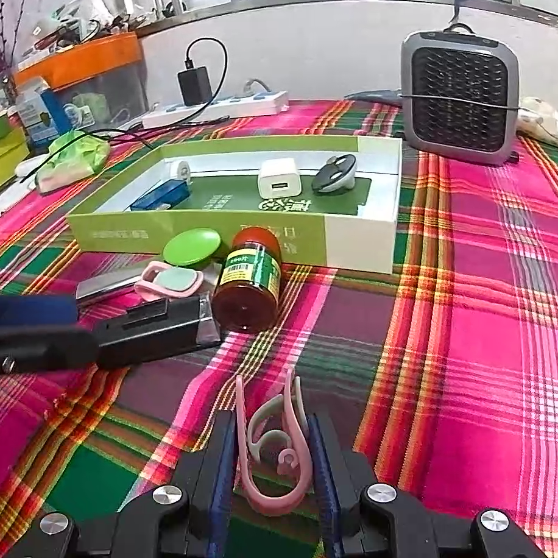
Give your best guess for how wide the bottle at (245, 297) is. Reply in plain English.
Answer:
0.029m wide.
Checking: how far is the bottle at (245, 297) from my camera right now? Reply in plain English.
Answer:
I'd estimate 0.172m.
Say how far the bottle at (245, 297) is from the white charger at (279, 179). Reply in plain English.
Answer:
My estimate is 0.142m.
